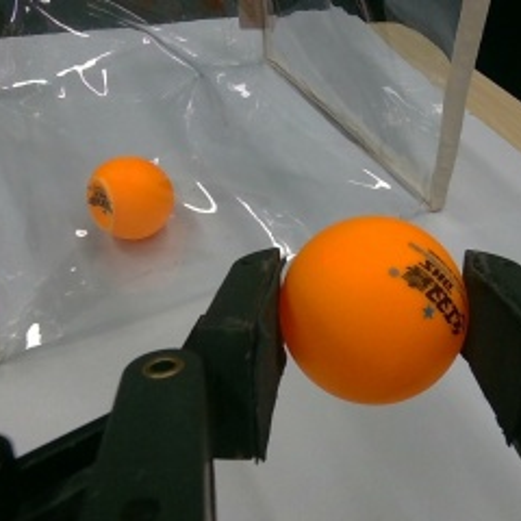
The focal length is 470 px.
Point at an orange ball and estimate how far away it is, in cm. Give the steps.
Position in the image: (129, 192)
Opposite edges: (130, 157), (130, 237)
Size in pixels = 237 − 157 = 80 px
Actual size ≈ 3.8 cm
Distance = focal length × actual size ÷ size in pixels = 470 × 3.8 ÷ 80 = 22.3 cm
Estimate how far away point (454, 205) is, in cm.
29.4
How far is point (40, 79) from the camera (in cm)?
31.2
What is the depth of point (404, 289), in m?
0.083
